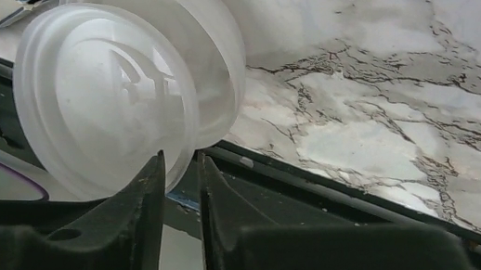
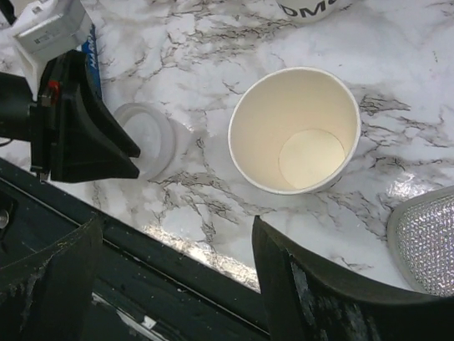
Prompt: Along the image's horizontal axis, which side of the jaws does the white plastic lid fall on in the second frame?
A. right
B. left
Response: B.

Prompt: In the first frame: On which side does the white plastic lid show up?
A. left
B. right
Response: A.

